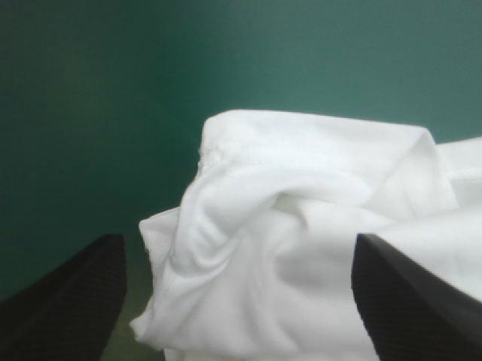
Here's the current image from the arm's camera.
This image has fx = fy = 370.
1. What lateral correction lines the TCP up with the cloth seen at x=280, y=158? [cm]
1.9 right
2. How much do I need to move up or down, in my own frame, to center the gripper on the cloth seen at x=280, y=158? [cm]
1.1 up
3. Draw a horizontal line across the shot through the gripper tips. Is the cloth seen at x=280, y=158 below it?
No
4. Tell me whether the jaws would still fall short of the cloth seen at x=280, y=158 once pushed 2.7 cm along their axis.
Yes
